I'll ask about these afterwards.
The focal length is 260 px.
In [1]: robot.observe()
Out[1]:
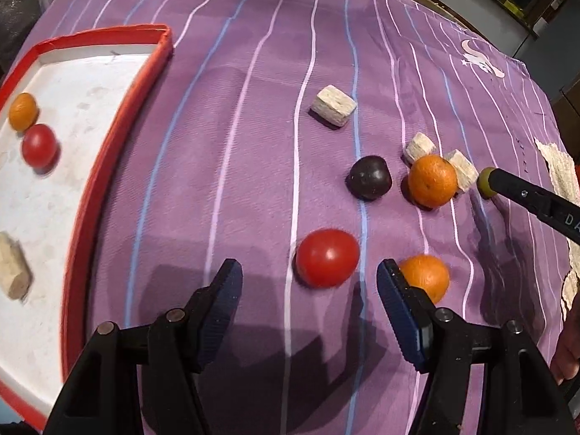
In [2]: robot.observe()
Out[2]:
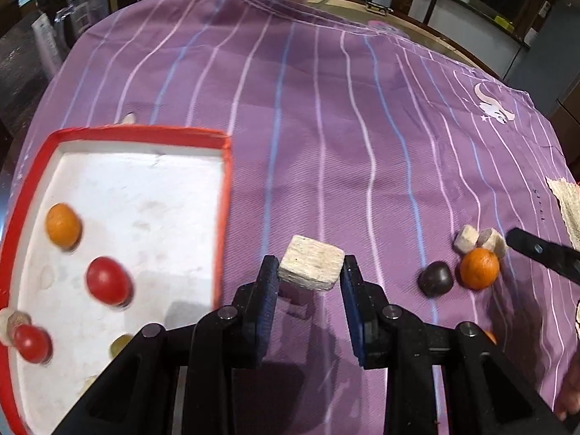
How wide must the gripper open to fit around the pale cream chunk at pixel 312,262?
26 mm.
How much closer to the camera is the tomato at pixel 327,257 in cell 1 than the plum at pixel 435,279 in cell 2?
51 mm.
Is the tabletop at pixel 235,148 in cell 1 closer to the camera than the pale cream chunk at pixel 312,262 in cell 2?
No.
